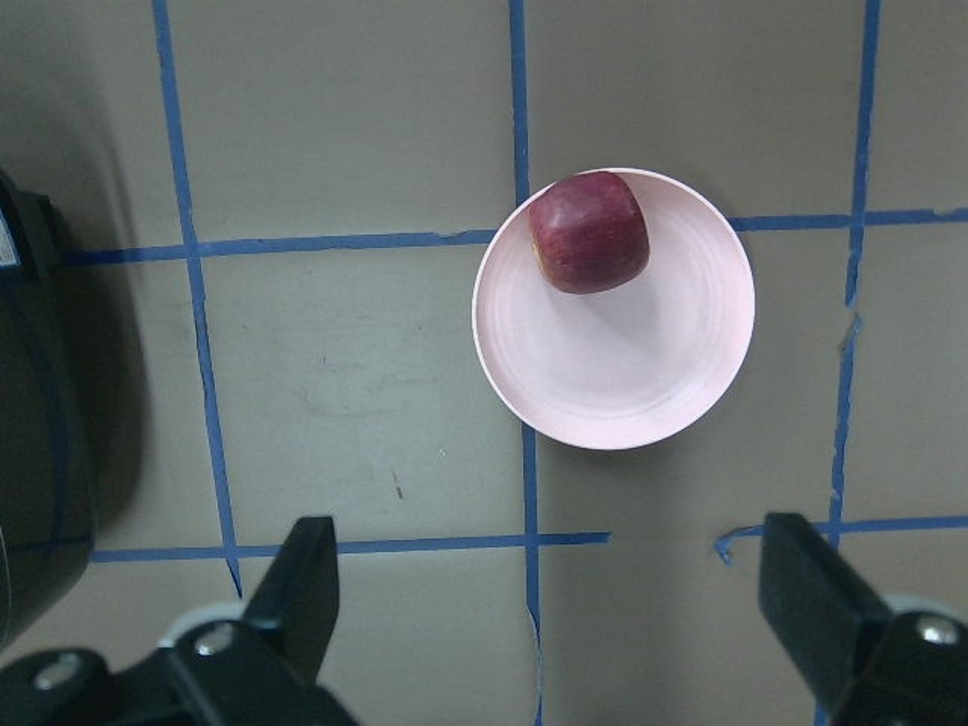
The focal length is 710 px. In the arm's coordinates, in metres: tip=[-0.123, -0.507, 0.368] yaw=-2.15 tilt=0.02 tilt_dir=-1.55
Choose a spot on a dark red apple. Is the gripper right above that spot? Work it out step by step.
Dark red apple: at (590, 233)
Spot straight below the gripper: (513, 318)
Offset right in the picture ≈ 0.047 m
Offset up in the picture ≈ 0.061 m
Picture right, in the arm's axes = (cos(yaw), sin(yaw)) = (cos(-2.15), sin(-2.15)) = (-0.547, -0.837)
Picture up, in the arm's axes = (-sin(yaw), cos(yaw)) = (0.837, -0.547)
Move = offset right × picture right + offset up × picture up = 0.047 × (-0.547, -0.837) + 0.061 × (0.837, -0.547) = (0.025, -0.073) m
New position = tip + move = (-0.123, -0.507) + (0.025, -0.073) = (-0.098, -0.580) m
Distance to move = √(0.025² + (-0.073)²) = 0.077 m
Lined up (within 0.02 m)? 0.077 ≥ 0.02, so no
